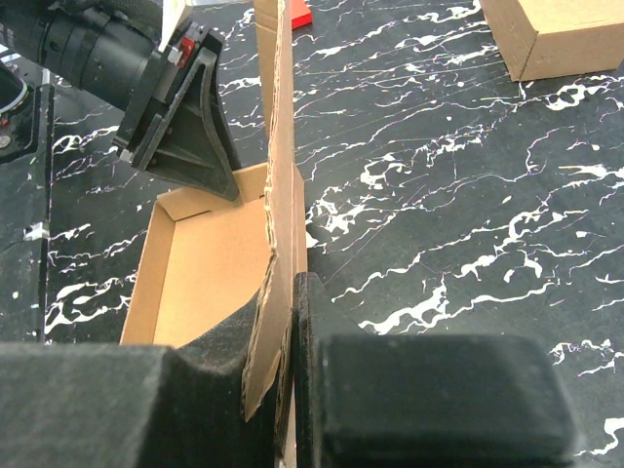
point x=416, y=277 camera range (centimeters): 30.0
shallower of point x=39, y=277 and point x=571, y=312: point x=571, y=312
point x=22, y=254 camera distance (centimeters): 37.8
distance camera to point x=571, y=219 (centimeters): 30.2
